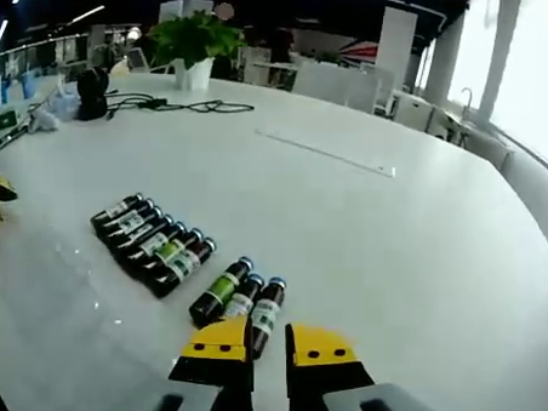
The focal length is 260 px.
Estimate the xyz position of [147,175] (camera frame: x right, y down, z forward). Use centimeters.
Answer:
(-18.3, -4.2, 33.4)

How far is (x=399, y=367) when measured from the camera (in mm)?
152

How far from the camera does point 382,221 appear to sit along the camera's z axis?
0.318 meters

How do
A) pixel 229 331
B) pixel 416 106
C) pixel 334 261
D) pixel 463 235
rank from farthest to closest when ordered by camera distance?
1. pixel 416 106
2. pixel 463 235
3. pixel 334 261
4. pixel 229 331

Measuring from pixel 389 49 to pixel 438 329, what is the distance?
5845mm

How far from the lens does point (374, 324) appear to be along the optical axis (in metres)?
0.188

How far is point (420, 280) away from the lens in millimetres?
234

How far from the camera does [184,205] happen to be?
0.291 metres

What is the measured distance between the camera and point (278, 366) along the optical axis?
15.2 centimetres

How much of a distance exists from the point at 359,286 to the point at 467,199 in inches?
15.56

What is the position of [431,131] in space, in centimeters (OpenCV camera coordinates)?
(172.2, -79.8, 233.5)

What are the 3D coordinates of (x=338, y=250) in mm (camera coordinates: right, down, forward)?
(69, 48, 262)

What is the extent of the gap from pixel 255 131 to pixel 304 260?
0.376 metres

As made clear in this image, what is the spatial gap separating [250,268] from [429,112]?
117.35 inches

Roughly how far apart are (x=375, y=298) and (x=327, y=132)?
1.588ft

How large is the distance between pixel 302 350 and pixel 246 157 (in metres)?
0.376

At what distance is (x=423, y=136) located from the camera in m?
0.844

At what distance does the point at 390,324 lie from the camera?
18.8 centimetres

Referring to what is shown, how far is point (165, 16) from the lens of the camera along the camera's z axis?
14.360ft

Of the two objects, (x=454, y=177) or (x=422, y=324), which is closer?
(x=422, y=324)

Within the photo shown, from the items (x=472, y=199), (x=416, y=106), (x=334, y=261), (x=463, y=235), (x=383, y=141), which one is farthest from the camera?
(x=416, y=106)

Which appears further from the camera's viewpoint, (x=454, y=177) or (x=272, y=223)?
(x=454, y=177)

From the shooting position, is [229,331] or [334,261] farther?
[334,261]
